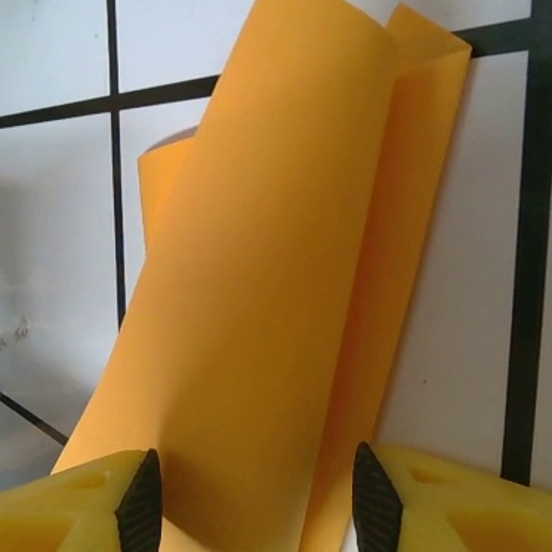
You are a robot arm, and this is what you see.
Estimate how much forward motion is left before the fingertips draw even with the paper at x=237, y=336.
around 1.3 cm
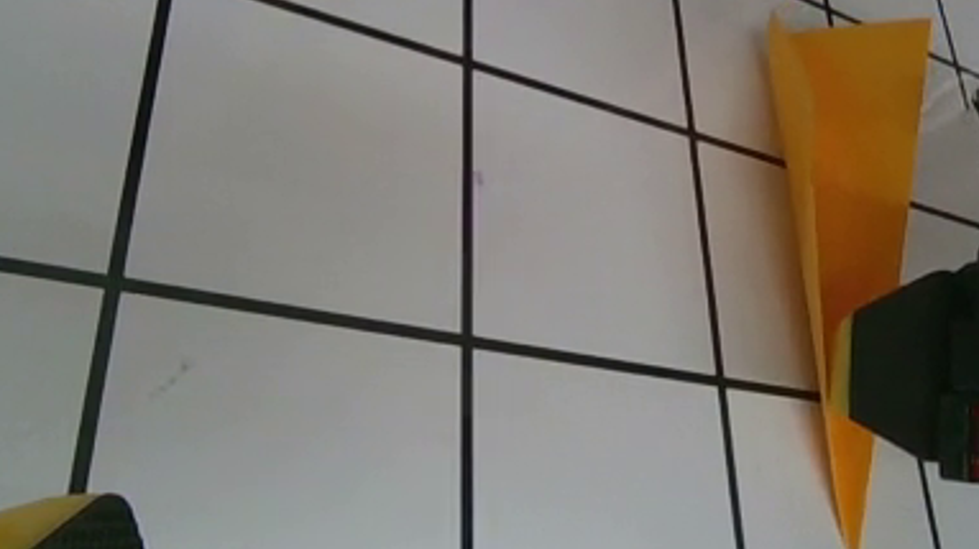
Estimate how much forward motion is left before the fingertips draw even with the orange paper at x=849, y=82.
around 32.5 cm
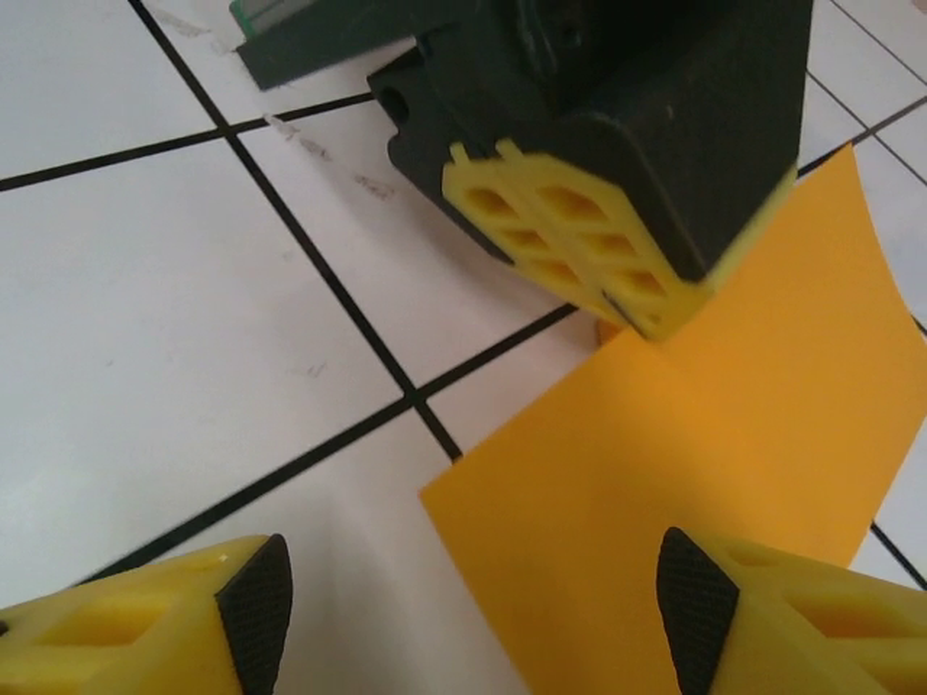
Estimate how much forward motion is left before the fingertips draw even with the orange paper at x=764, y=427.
around 7.8 cm
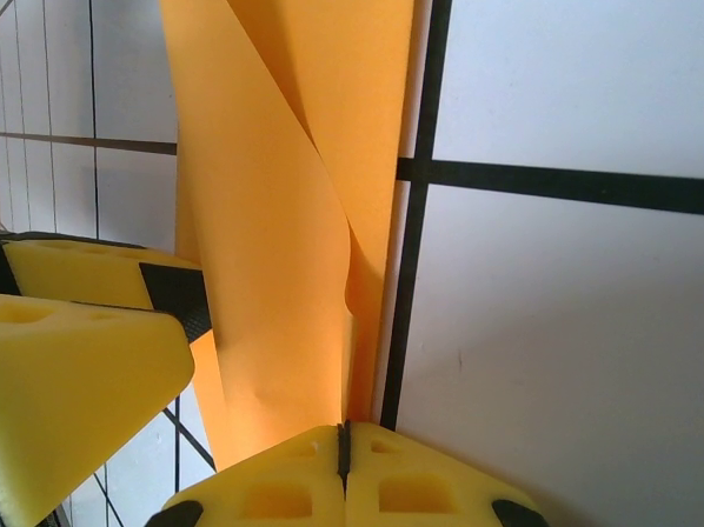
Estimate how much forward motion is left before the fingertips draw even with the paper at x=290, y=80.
around 4.1 cm
